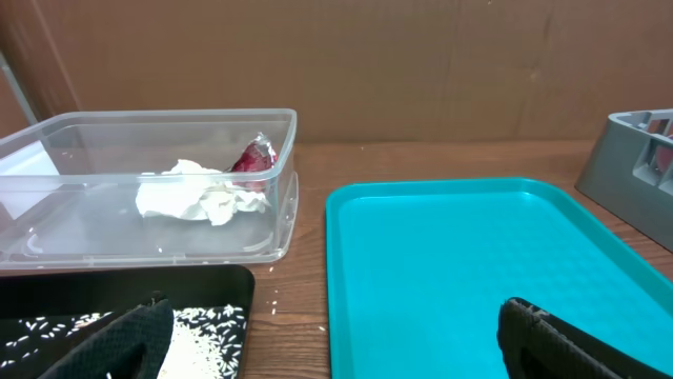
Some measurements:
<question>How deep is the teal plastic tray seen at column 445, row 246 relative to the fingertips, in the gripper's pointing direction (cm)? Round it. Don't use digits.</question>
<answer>Twenty-three centimetres.</answer>
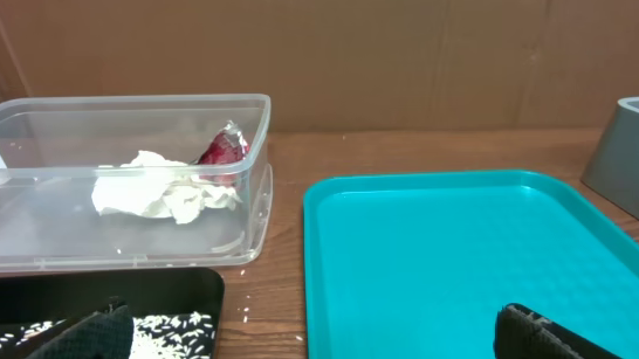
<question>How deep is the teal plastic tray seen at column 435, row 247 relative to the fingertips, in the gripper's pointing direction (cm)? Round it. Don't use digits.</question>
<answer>Twenty-three centimetres.</answer>
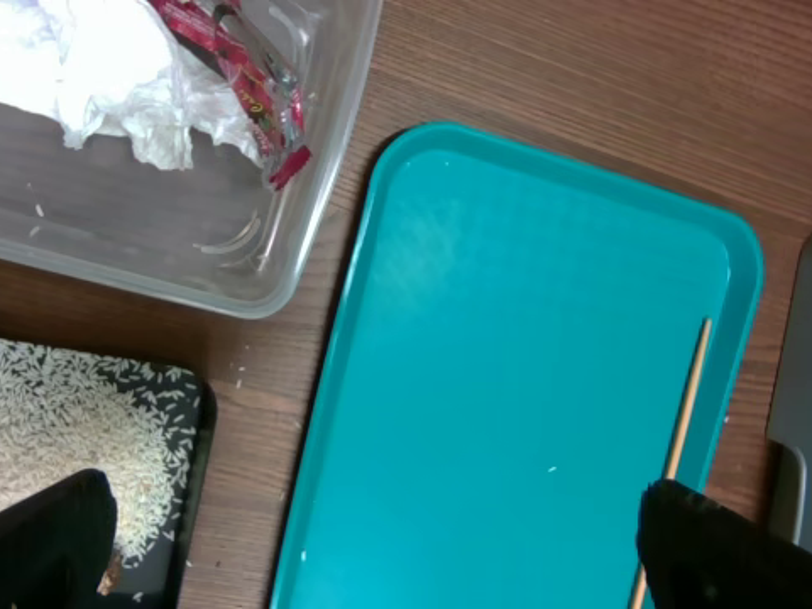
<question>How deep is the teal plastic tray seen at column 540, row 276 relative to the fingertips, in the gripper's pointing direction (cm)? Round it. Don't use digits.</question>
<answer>Twenty-eight centimetres.</answer>
